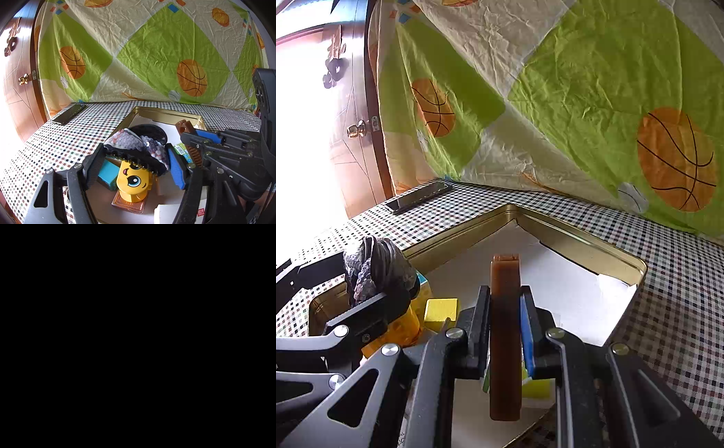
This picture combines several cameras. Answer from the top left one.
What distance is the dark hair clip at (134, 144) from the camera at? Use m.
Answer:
0.099 m.
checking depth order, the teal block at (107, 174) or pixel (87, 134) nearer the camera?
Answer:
The teal block at (107, 174).
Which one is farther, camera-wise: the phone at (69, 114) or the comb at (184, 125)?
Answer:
The phone.
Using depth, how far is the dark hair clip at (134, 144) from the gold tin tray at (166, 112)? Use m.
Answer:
0.214 m.
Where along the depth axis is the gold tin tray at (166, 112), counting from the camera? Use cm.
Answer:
29.0 cm.
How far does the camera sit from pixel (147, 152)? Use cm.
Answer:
9.6 cm.
